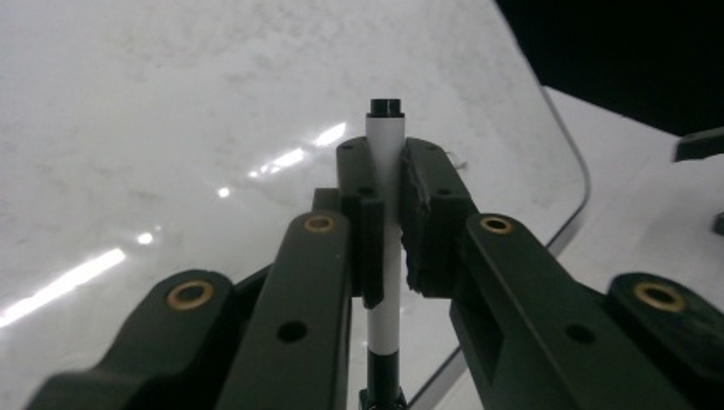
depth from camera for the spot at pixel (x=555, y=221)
approx. 29.5 cm
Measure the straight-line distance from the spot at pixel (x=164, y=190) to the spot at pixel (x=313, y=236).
approx. 12.7 cm
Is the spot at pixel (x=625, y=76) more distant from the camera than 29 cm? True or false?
true
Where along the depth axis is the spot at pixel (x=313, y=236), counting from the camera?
approx. 7.5 cm
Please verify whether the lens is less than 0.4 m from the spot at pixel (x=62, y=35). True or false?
true
